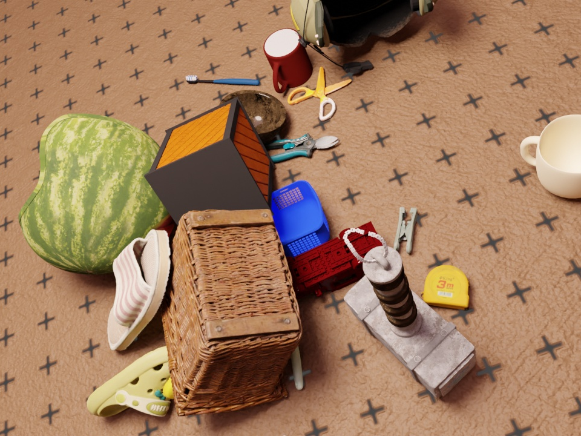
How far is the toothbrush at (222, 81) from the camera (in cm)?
112.1
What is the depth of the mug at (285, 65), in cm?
104.3
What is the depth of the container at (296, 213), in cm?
88.8
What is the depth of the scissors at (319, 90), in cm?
103.3
